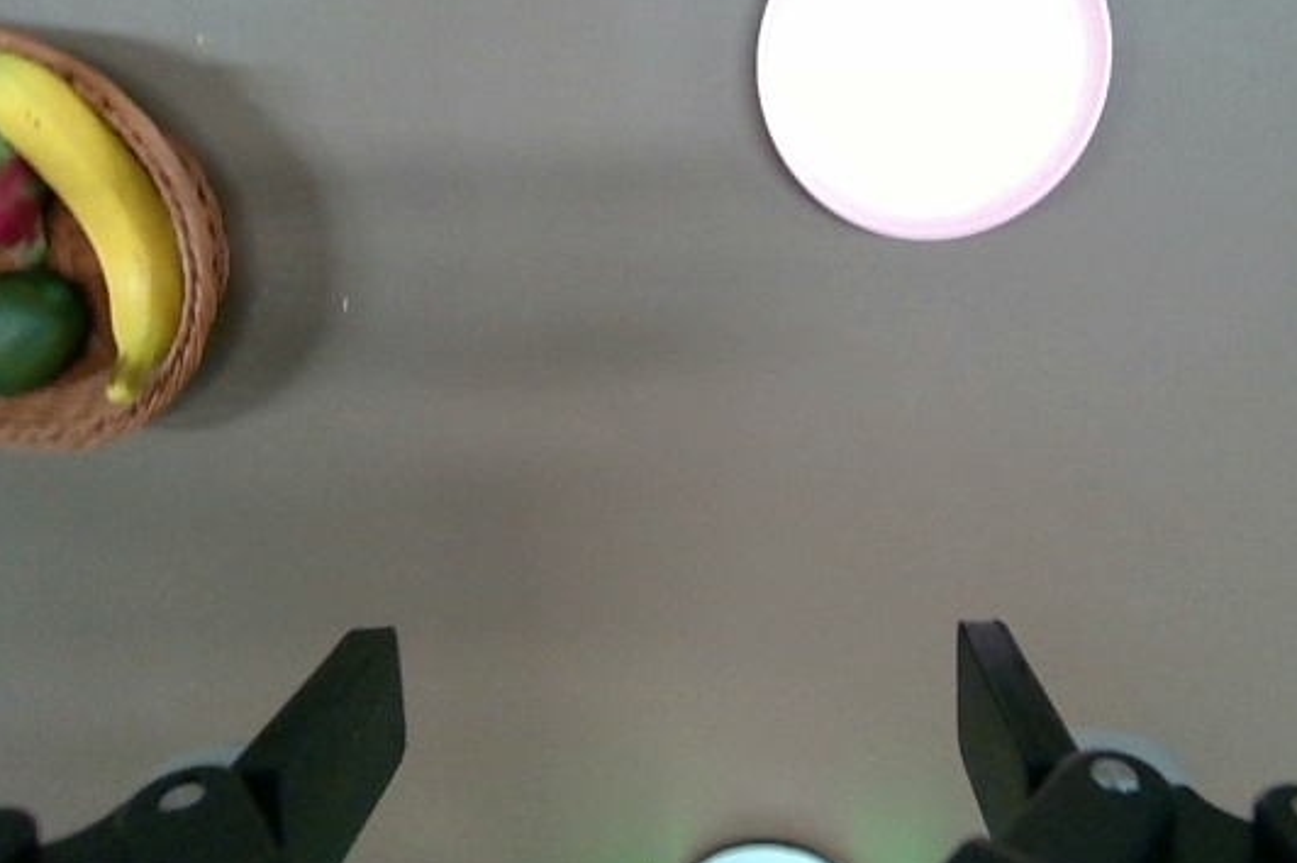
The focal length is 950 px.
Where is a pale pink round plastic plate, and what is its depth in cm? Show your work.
Pixel: (934, 37)
Endpoints: (759, 56), (1110, 56)
Size in the image = 1110 − 759 = 351 px
Physical size ≈ 19.6 cm
Distance = focal length × physical size / size in the image = 950 × 19.6 / 351 = 53.0 cm
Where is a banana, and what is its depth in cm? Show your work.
Pixel: (30, 103)
Endpoints: (27, 60), (163, 357)
Size in the image = √((163 − 27)² + (357 − 60)²) = 327 px
Physical size ≈ 17.5 cm
Distance = focal length × physical size / size in the image = 950 × 17.5 / 327 = 50.8 cm
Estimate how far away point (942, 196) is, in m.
0.555
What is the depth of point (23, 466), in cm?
64.1
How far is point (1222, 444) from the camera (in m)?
0.600
